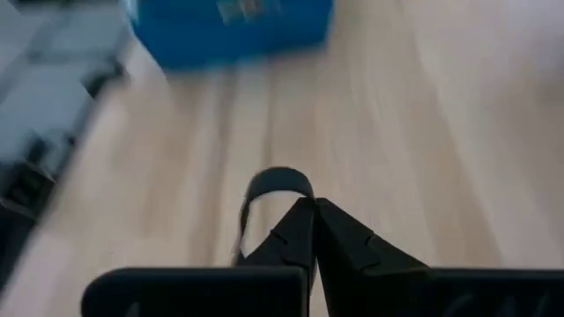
[INFO] pixel (69, 204) camera depth: 0.284 m
[INFO] pixel (285, 76) depth from viewpoint: 0.359 m
[INFO] camera depth of pixel (52, 192): 0.294 m
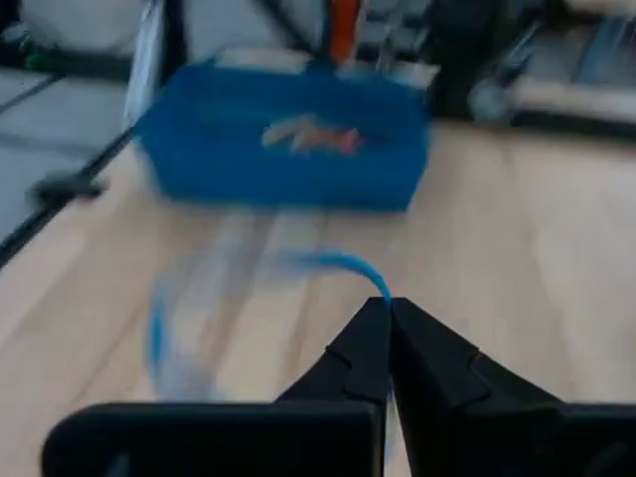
[INFO] pixel (121, 82) camera depth: 0.565 m
[INFO] pixel (113, 259) depth from viewpoint: 0.339 m
[INFO] camera depth of pixel (160, 276): 0.327 m
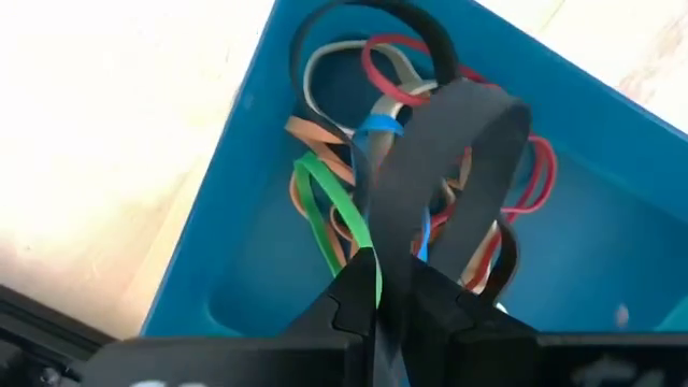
[INFO] pixel (284, 251) camera depth: 0.178 m
[INFO] pixel (123, 298) depth from viewpoint: 0.183 m
[INFO] camera depth of pixel (46, 84): 0.150 m
